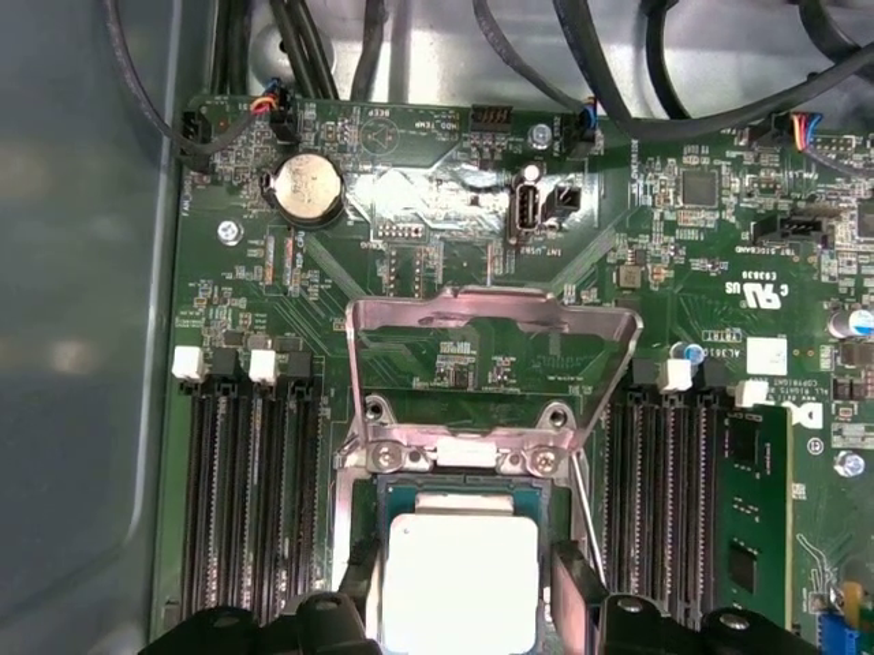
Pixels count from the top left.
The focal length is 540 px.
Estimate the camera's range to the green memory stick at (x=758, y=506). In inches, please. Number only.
5.7
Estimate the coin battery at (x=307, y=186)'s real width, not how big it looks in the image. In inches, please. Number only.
0.9
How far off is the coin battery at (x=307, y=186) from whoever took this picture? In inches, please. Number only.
6.4
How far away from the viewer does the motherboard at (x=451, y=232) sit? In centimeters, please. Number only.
16.9
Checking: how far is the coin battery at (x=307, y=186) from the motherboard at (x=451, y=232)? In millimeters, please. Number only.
46
